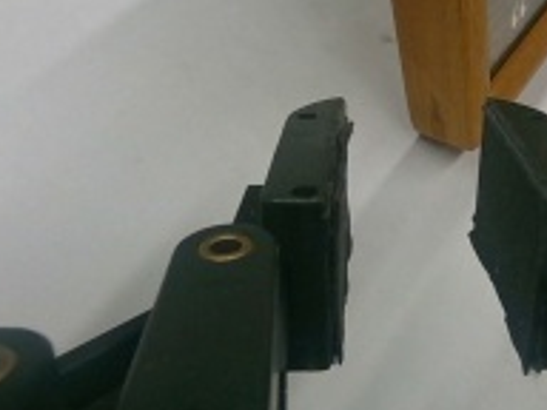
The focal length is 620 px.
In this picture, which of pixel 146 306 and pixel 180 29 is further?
pixel 180 29

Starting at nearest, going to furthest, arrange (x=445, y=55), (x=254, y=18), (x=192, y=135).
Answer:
(x=445, y=55) → (x=192, y=135) → (x=254, y=18)

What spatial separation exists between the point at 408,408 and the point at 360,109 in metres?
0.086

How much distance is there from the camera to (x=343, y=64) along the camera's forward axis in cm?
19.0

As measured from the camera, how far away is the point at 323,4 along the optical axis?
20.1 cm

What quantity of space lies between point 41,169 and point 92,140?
0.014 meters

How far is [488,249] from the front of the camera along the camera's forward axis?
100mm

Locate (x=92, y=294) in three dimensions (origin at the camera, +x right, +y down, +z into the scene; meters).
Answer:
(-0.042, 0.021, 0.155)

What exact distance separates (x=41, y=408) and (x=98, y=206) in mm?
104

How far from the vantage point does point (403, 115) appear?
0.602 feet

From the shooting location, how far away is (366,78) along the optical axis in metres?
0.188

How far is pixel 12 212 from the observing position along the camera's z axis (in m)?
0.163

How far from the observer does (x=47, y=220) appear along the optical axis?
0.162 m

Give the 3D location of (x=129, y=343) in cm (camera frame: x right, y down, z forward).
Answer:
(-1.7, 1.6, 7.8)

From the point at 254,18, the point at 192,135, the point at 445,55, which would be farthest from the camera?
the point at 254,18

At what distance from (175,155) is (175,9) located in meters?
0.052

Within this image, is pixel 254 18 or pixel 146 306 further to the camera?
pixel 254 18

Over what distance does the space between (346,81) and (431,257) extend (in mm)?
61

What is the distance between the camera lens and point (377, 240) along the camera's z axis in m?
0.165

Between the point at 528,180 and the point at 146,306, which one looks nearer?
the point at 528,180

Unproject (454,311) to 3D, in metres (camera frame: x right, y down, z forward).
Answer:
(0.047, 0.028, 0.157)

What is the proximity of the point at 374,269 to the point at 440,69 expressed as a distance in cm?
5.5

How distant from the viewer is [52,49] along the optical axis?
18.5 centimetres
